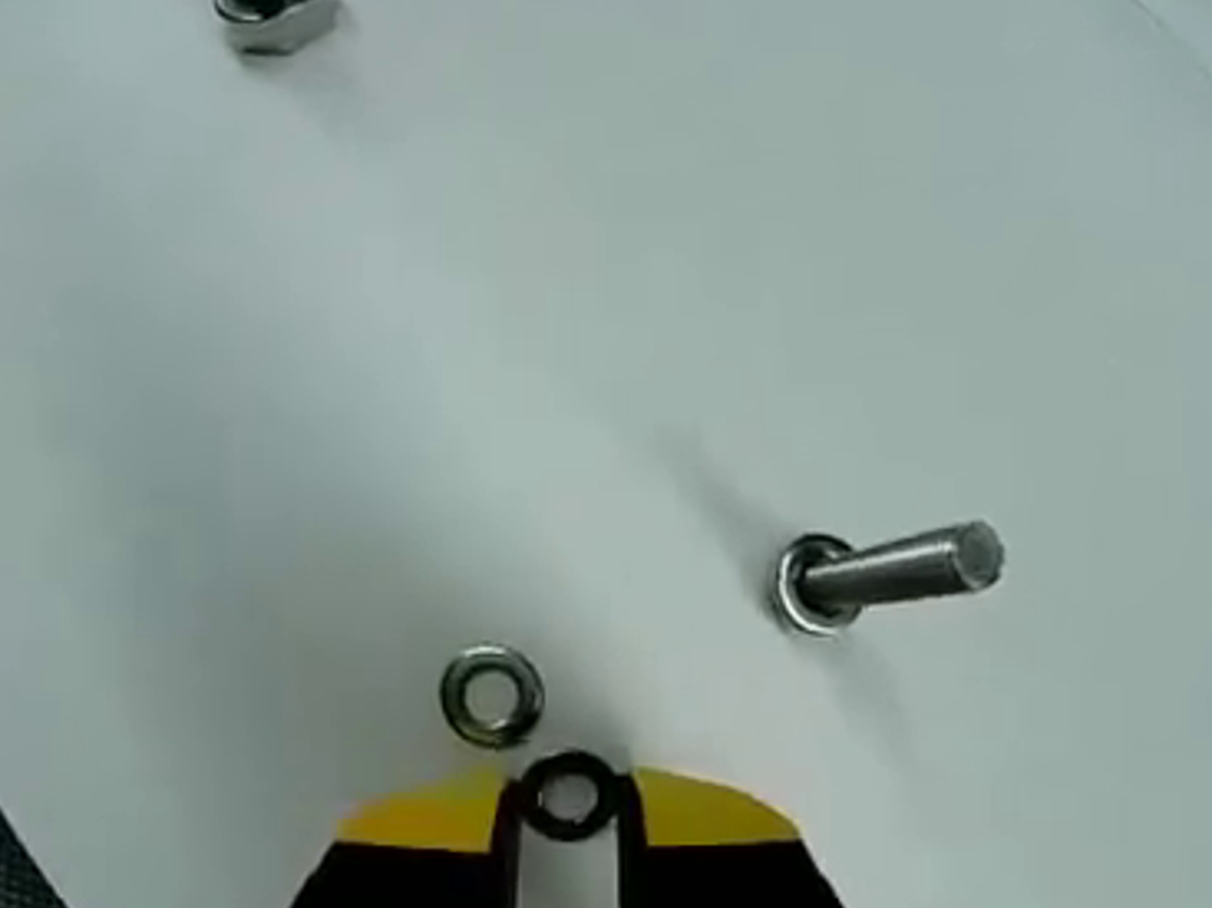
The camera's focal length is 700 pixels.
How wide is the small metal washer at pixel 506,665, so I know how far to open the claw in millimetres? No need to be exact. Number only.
20
